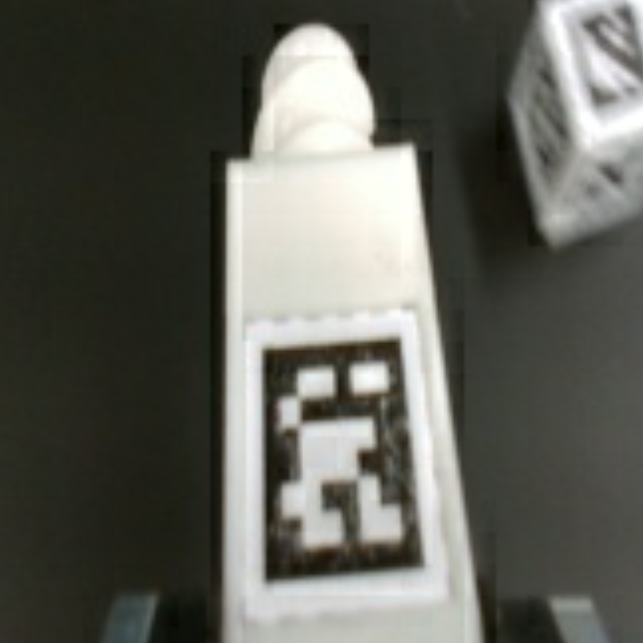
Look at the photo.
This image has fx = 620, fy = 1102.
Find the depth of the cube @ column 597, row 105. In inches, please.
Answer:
I'd say 6.8 inches.
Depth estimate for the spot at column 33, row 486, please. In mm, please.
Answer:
I'd say 181 millimeters.
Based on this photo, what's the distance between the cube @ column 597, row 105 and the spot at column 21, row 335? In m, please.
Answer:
Close to 0.172 meters.
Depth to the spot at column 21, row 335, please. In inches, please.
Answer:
I'd say 7.5 inches.
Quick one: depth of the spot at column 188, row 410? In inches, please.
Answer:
I'd say 7.3 inches.
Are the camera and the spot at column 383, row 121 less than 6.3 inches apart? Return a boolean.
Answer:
False
